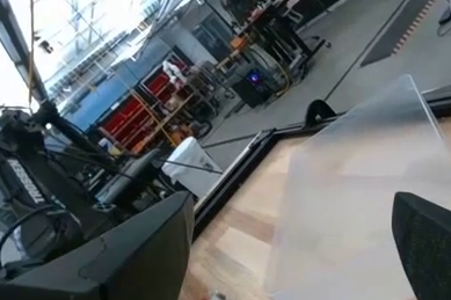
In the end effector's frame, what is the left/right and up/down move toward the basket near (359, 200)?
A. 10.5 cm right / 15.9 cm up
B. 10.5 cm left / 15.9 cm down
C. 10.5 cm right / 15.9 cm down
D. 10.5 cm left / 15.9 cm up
C
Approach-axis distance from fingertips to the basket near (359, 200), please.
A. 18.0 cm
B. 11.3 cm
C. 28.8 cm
C
